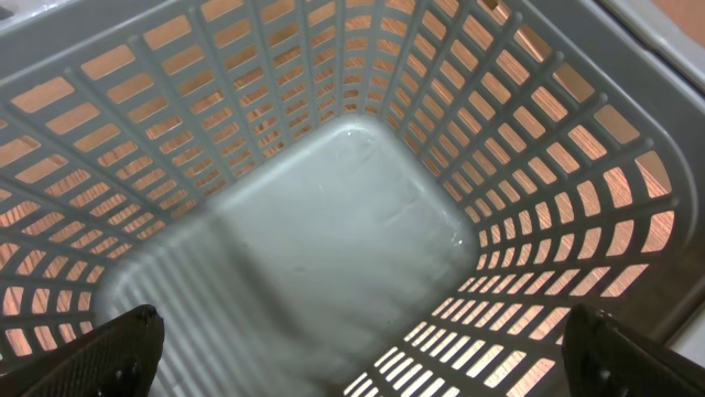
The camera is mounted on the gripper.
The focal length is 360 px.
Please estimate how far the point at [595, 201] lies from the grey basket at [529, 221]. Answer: roughly 6.9 cm
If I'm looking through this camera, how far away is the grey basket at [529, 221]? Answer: 30.1 cm or so.
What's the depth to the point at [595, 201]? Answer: 23.5 cm from the camera.
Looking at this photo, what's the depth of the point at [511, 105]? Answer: Roughly 25.3 cm.
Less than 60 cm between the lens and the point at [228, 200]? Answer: yes
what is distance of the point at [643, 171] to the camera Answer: Roughly 20.2 cm.
